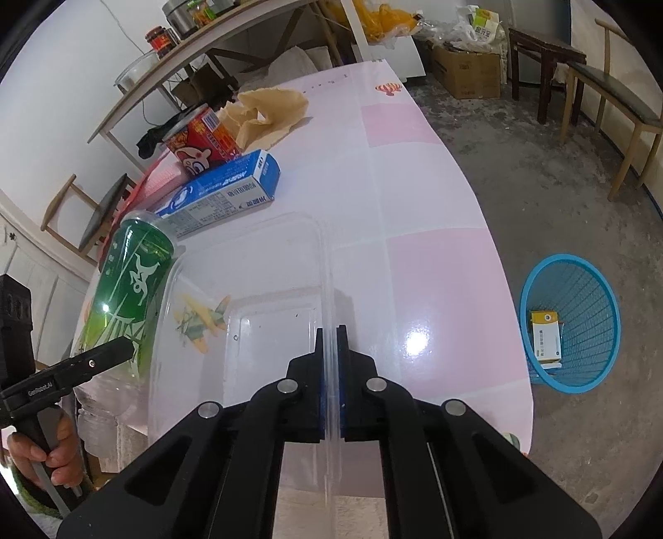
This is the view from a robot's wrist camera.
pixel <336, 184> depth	20.1 cm
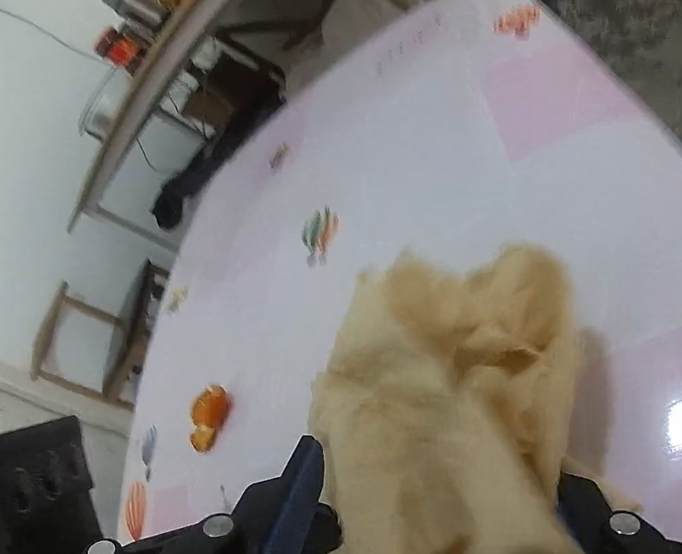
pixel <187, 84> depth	159.4 cm
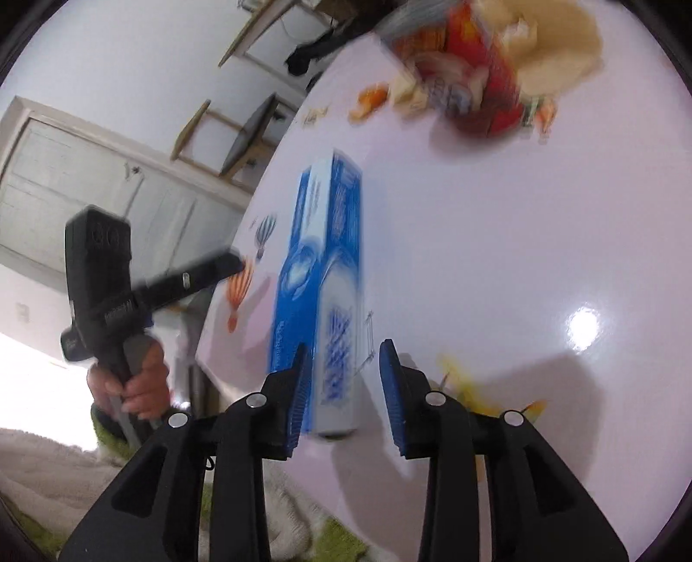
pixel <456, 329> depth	12.0 cm
